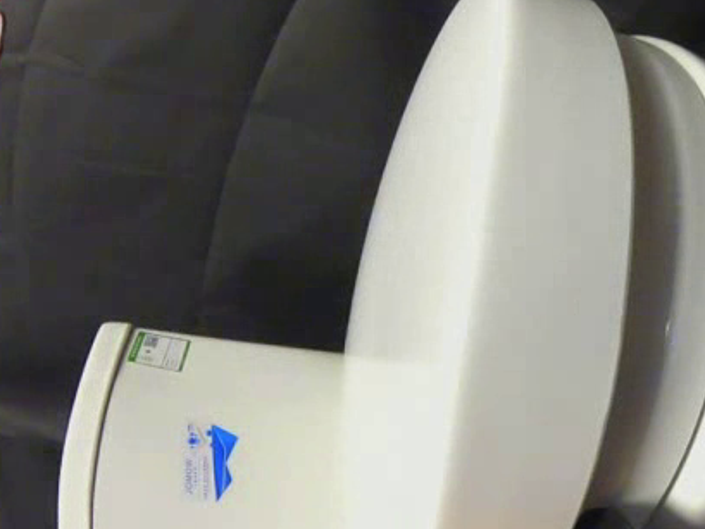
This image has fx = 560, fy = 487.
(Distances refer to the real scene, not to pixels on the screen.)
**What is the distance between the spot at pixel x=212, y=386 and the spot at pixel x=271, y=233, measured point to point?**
32.2 centimetres or so.

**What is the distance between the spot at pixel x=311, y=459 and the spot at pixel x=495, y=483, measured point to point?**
42.7 centimetres or so.

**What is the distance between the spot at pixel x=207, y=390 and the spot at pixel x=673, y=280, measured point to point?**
51.1 centimetres or so.

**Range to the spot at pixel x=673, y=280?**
Somewhere near 12.8 centimetres.

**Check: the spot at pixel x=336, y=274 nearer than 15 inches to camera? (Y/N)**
N

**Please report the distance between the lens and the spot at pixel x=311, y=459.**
It's about 51.4 centimetres away.

